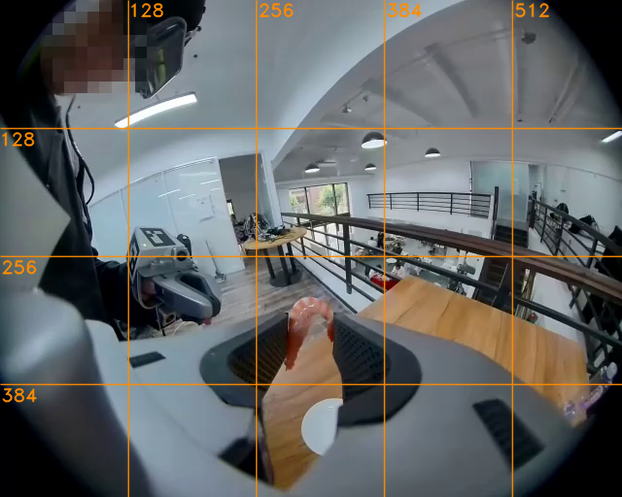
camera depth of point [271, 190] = 8.2 ft
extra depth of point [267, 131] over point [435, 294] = 5.5 ft
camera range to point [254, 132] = 6.9 ft
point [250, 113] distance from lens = 6.4 ft
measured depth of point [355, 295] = 4.6 ft
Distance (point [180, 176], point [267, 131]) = 5.5 ft
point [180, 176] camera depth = 6.0 ft
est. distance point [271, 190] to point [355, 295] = 7.2 ft
